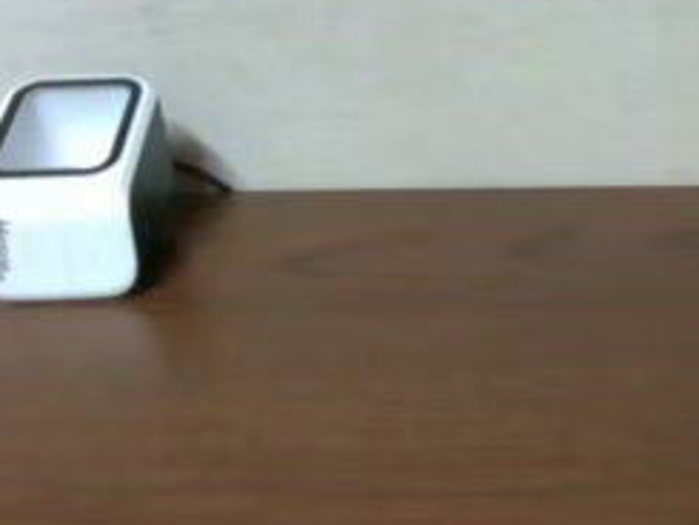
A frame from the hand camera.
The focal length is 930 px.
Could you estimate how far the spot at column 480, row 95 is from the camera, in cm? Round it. 60
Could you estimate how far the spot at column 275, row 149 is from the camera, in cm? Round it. 64
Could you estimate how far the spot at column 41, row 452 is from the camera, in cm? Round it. 41
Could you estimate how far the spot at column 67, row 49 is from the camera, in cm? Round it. 63
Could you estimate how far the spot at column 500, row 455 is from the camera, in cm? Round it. 37
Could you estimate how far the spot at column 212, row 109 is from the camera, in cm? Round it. 63
